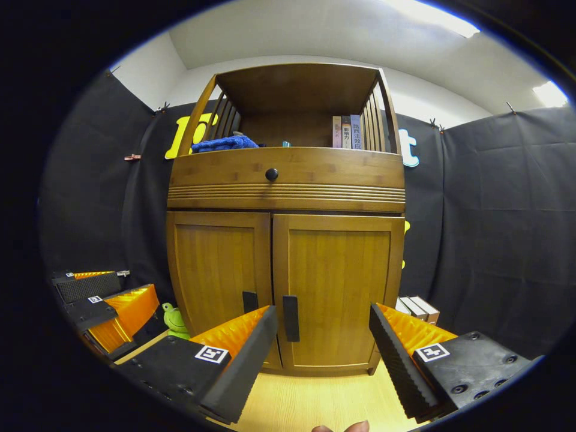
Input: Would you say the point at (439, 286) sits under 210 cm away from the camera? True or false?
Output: true
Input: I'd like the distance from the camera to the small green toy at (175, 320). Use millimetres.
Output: 485
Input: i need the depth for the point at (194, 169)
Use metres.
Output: 0.395
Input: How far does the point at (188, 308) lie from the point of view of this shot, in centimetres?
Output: 39.8
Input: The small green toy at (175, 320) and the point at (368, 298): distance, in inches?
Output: 24.5
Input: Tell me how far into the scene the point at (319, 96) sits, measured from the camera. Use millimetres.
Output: 639
